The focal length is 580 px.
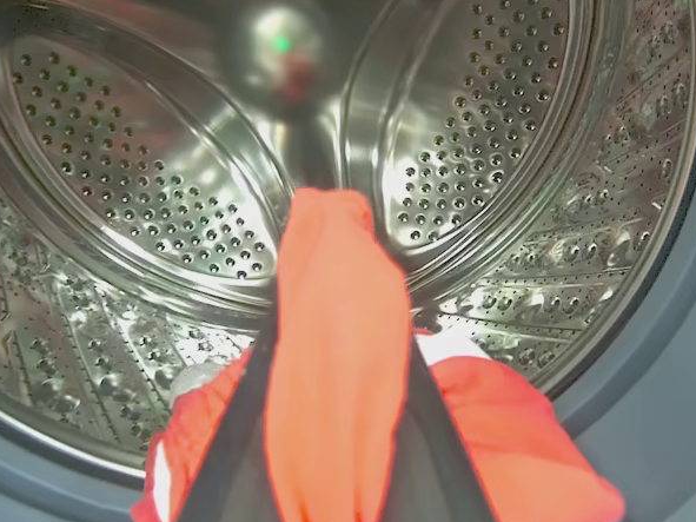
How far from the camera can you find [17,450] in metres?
0.232

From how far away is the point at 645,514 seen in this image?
168mm

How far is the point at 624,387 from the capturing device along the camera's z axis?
7.53 inches

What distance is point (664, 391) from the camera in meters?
0.174

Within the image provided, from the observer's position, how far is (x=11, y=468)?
22.7 centimetres
